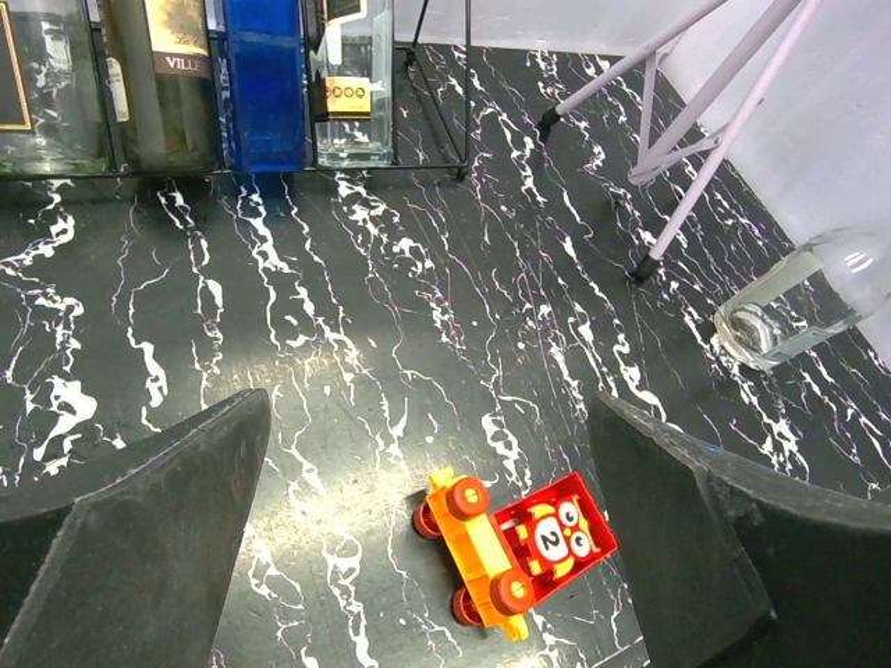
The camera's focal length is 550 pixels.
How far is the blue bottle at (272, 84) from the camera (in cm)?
45.7
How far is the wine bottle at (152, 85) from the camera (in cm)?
40.1
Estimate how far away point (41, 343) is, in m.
0.378
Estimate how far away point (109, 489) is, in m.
0.079
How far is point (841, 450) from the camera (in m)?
0.584
